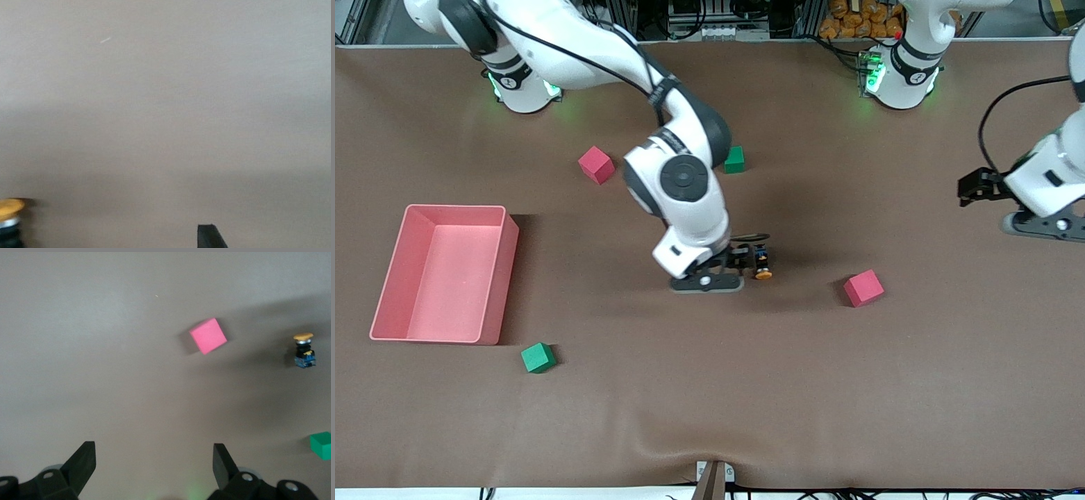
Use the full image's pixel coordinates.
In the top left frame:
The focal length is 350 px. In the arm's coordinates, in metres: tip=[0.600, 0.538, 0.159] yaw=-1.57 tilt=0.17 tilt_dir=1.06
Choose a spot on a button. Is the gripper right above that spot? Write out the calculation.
Button: pixel (8, 246)
Going straight down, the gripper lands at: (130, 162)
Gap right in the picture ≈ -0.112 m
Gap up in the picture ≈ -0.076 m
Picture right, in the arm's axes = (cos(yaw), sin(yaw)) = (cos(-1.57), sin(-1.57)) = (0.001, -1.000)
Picture up, in the arm's axes = (-sin(yaw), cos(yaw)) = (1.000, 0.001)
Move = gap right × picture right + gap up × picture up = -0.112 × (0.001, -1.000) + (-0.076) × (1.000, 0.001) = (-0.076, 0.112) m
New position = tip + move = (0.600, 0.538) + (-0.076, 0.112) = (0.524, 0.650) m
Distance to move = √((-0.076)² + 0.112²) = 0.135 m
Lined up (within 0.02 m)? 0.135 ≥ 0.02, so no
